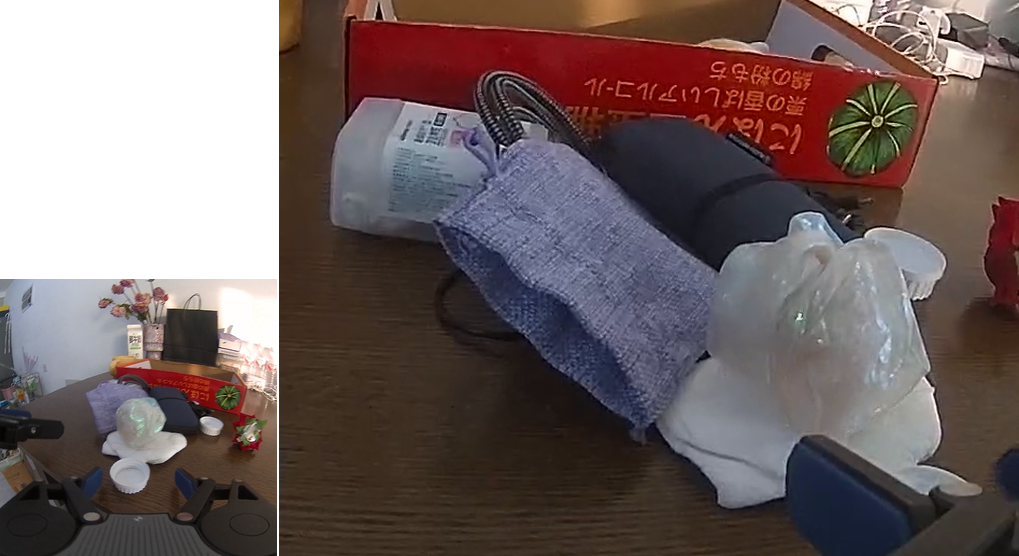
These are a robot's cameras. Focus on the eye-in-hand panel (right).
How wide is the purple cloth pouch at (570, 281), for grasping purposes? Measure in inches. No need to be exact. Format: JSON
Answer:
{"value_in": 3}
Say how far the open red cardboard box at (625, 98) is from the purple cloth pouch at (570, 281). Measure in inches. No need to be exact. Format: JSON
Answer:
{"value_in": 7}
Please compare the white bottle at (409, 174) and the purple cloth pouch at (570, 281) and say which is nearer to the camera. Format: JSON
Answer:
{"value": "purple cloth pouch"}
